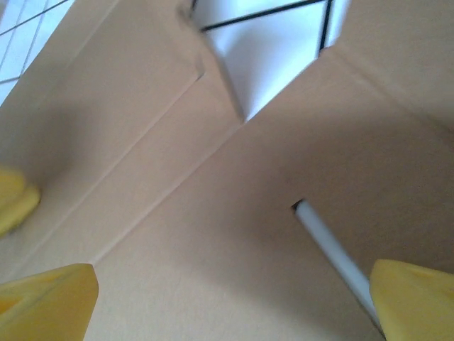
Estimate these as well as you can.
<question>Report the vector from the camera to the V-shaped notch as three numbers in inches, with axes x right, y up, z backward.</question>
<answer>(0.9, 2.3, -6.0)</answer>
<question>Using camera axes x right, y up, z backward, what displacement in inches would take the gripper's fingertips to the slit?</question>
<answer>(1.6, 0.1, -0.7)</answer>
